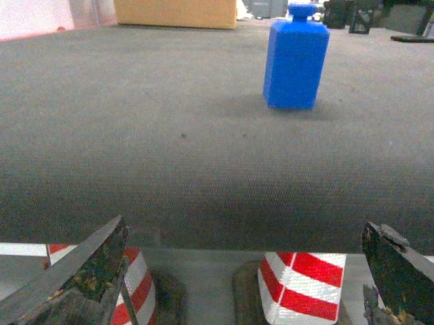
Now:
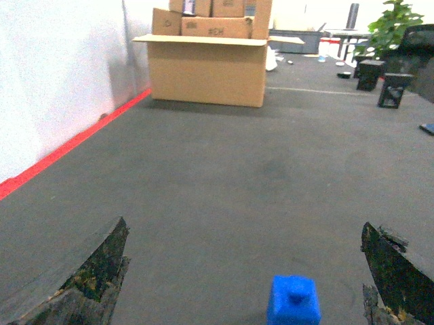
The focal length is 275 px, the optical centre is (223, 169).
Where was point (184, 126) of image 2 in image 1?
[154, 34]
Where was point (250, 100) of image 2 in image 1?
[223, 22]
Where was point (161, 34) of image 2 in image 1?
out of view
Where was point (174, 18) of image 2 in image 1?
out of view
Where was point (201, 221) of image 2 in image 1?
[180, 63]
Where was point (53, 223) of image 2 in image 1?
[2, 63]
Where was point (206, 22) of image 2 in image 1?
out of view
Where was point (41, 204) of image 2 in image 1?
out of view
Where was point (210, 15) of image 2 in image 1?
out of view
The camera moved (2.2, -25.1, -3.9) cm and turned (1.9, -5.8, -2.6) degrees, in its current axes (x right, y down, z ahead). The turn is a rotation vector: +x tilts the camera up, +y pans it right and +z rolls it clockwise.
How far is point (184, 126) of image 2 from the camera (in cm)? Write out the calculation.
In image 1: (154, 34)
Lens distortion: small
With the camera's turn undone = (154, 34) rotated by (-1.9, 5.8, 2.6) degrees = (190, 45)
Parallax in y = 45 - 126 = -81 px
Pixels from centre = 45 - 169 = -124 px
Depth = (focal length · move down - pixels from centre · move ahead) / parallax = (275 · (-25.1) - (-124) · (-3.9)) / (-81) = (-6902.5 - 483.6) / (-81) = -7386.1 / (-81) = 91.2 cm
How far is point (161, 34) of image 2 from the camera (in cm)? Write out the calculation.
In image 1: out of view, so can't triangulate
Depth ≈ 106.1 cm
